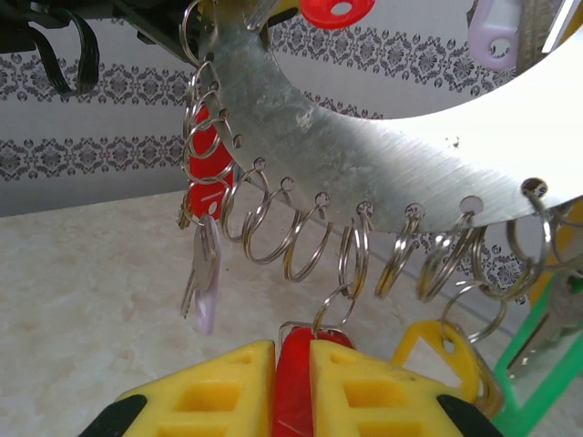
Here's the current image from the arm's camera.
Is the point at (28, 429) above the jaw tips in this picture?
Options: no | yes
no
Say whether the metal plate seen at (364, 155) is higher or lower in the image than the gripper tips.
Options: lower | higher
higher
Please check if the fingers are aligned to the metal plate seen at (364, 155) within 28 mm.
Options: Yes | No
No
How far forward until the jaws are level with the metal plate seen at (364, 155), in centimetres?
1.6 cm
